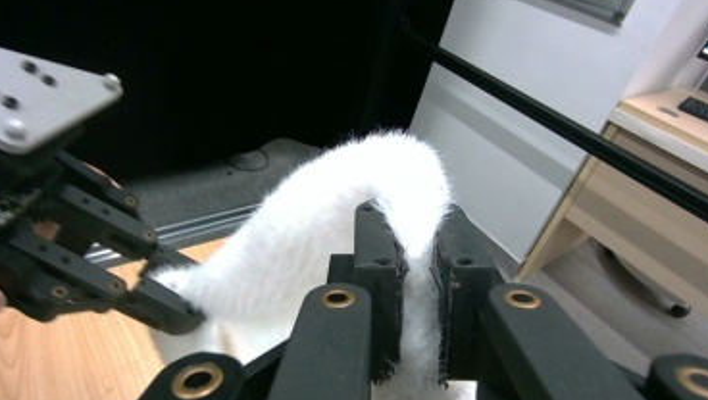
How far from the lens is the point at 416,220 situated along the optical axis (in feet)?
0.339

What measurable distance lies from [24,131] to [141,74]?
1435 mm

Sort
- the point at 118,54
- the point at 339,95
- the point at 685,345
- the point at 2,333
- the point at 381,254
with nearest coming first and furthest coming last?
1. the point at 381,254
2. the point at 2,333
3. the point at 118,54
4. the point at 685,345
5. the point at 339,95

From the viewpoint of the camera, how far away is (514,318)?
64 mm

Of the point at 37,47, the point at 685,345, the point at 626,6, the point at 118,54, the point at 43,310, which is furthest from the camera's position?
the point at 685,345

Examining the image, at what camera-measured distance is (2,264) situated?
0.166 meters

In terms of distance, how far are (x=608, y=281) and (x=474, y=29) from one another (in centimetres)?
113.8

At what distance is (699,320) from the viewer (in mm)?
1567

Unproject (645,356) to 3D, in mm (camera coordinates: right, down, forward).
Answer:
(997, 537, 1373)

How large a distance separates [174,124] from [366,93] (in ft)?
2.371

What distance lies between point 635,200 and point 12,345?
141.8 cm

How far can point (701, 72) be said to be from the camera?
4.834 feet

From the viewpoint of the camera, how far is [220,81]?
1570 mm

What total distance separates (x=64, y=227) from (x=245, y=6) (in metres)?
1.401

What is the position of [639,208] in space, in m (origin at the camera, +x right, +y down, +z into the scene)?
(0.846, 0.026, 1.196)

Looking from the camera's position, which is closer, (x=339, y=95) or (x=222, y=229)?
(x=222, y=229)

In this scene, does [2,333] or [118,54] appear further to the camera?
[118,54]

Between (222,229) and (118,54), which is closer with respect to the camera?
(118,54)

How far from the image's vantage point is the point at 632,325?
147.5cm

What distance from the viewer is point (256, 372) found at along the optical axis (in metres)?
0.065

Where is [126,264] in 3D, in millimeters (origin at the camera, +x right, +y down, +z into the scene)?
(-301, 85, 561)

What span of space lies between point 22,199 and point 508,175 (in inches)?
59.01

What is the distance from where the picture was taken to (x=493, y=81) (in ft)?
3.688
